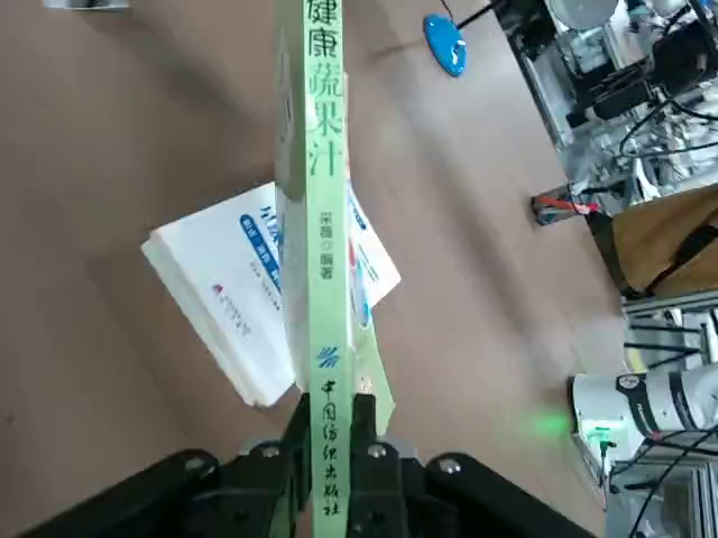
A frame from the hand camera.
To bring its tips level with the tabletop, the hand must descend 25.2 cm.
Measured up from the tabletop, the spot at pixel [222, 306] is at 4.3 cm.
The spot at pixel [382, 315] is 0.0 cm above the tabletop.
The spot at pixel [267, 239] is 4.3 cm above the tabletop.
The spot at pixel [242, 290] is 4.3 cm above the tabletop.
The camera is 37.4 cm above the tabletop.
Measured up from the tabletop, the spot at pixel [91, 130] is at 0.0 cm.
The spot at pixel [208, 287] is 4.2 cm above the tabletop.
